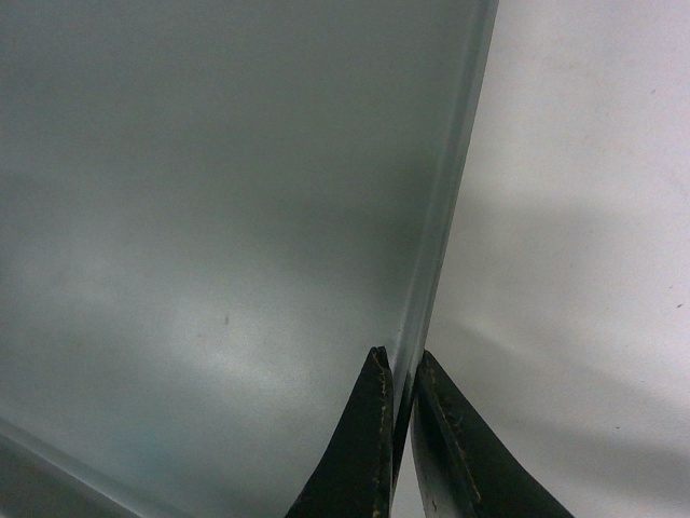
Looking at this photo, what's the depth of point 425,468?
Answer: Somewhere near 3.1 in.
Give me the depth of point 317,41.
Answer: Around 5.6 in.
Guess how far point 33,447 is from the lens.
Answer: Looks like 5.5 in.
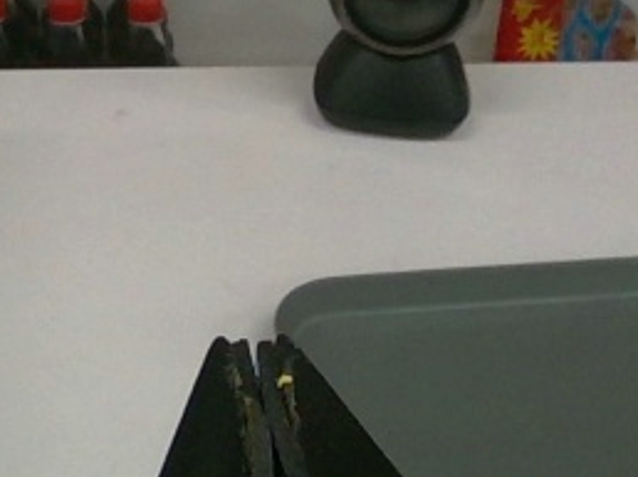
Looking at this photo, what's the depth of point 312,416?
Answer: Somewhere near 3.4 in.
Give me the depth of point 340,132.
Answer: Around 24.4 in.
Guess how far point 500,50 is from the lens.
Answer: Looks like 46.0 in.
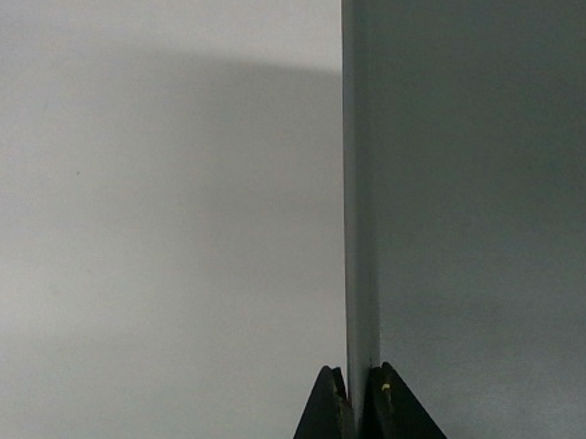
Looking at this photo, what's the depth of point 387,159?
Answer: Somewhere near 5.0 in.
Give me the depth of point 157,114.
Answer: Around 11.4 in.
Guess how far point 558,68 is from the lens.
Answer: Looks like 5.3 in.
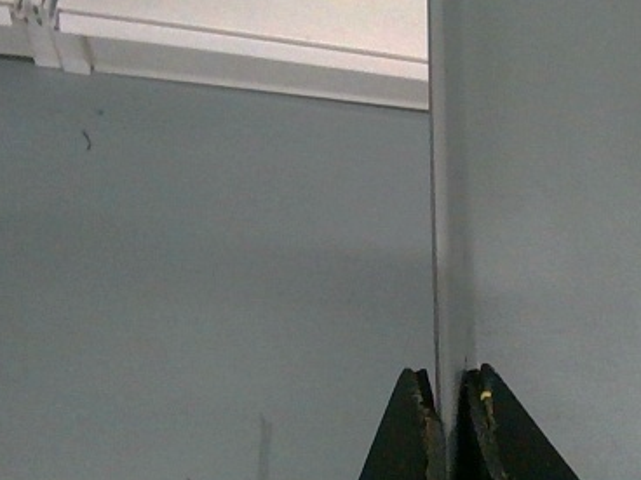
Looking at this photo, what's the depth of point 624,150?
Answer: Somewhere near 4.7 in.
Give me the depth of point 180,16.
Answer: Around 39.0 in.
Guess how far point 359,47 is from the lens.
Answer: Looks like 39.6 in.
